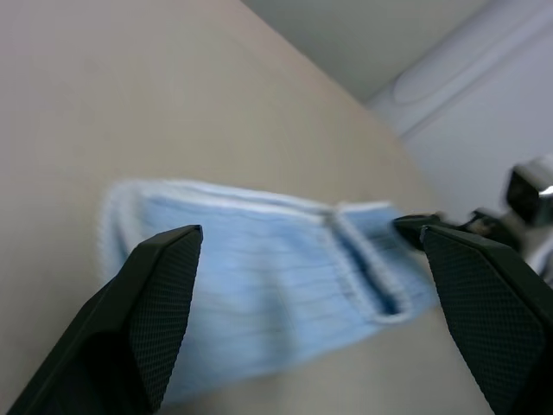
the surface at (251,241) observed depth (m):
0.209
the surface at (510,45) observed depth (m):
0.849
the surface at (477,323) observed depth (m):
0.076
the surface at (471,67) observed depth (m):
0.900
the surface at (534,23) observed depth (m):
0.820
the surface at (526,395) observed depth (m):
0.062
